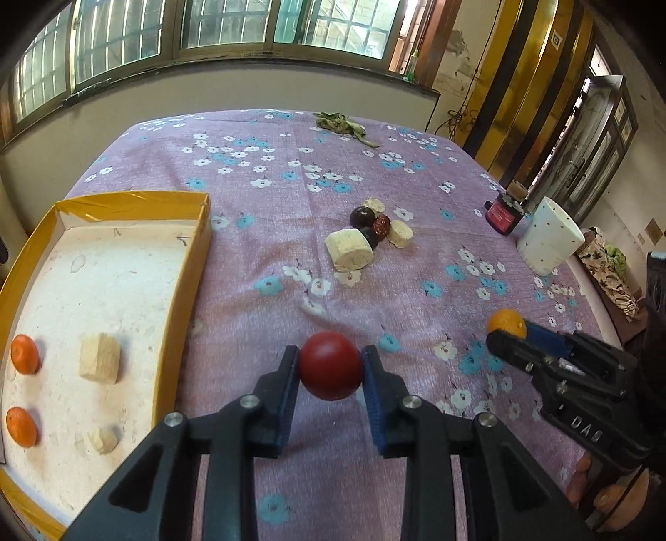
Which has more distance from the camera: the spot at column 290, row 174 or the spot at column 489, row 94?
spot at column 489, row 94
How far does the spot at column 474, row 101 lie from the point of view of this shot (cm)? Leave out the unit.
100.9
What depth would a depth sensor at the camera report for the spot at column 255, row 349 (cm)? Leave out the unit.
17.6
How much further away from here is the spot at column 265, row 249 than the spot at column 321, row 346 (cm)? Leave out the unit.
12.0
What distance is the spot at column 191, row 358 from the camera at (cm)? Leave out the unit.
16.1
Length of the straight line joining the spot at column 474, row 101 and the spot at column 489, row 94 (cm)? Leave out the unit.
12.3
how far is the spot at column 191, row 358 from the spot at column 255, row 349 in real life
Give it in cm. Leave out the unit.
4.9
Give an estimate of the distance between the spot at column 265, row 249 and the spot at column 321, row 346. Give it in cm. Leave out the unit.
14.5
